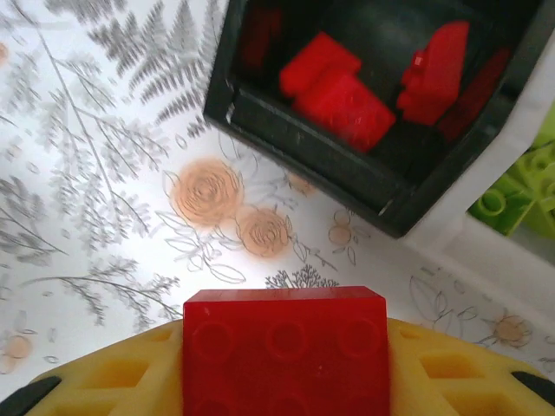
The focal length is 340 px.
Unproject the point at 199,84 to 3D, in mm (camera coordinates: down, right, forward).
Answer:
(-78, -51, 214)

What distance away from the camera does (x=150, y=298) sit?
0.18m

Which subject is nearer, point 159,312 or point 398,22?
point 159,312

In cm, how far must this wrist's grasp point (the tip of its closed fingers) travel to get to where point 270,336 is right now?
1.7

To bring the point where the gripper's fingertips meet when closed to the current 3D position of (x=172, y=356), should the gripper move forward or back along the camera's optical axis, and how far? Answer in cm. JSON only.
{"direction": "back", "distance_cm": 2.3}

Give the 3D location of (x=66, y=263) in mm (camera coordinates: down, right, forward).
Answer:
(32, -120, 188)

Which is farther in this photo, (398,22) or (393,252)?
(398,22)

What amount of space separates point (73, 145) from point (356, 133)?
169mm

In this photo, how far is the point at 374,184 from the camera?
0.15 m

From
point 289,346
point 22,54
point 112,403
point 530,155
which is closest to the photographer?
point 112,403

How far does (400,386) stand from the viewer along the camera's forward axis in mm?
61

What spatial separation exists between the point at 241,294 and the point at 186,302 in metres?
0.01

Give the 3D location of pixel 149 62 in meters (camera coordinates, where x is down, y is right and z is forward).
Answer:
(-0.094, -0.085, 0.218)

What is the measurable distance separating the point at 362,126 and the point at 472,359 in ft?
0.43

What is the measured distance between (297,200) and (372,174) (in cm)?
5.5

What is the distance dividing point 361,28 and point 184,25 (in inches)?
4.61

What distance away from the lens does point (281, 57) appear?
0.21m

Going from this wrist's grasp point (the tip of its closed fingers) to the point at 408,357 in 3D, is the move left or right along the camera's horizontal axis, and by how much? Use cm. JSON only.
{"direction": "right", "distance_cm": 2.5}

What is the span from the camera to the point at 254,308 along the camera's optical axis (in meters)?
0.08

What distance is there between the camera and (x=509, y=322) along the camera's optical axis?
0.18 m

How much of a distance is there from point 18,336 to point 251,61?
0.19 metres

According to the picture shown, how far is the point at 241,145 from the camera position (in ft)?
0.67

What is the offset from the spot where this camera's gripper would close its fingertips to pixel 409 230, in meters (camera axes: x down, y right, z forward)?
(-0.025, 0.058, 0.061)

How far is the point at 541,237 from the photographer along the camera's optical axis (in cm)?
18.6

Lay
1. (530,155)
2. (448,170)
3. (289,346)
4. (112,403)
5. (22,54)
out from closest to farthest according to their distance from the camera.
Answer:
1. (112,403)
2. (289,346)
3. (448,170)
4. (530,155)
5. (22,54)

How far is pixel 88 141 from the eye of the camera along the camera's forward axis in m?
0.20

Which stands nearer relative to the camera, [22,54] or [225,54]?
[225,54]
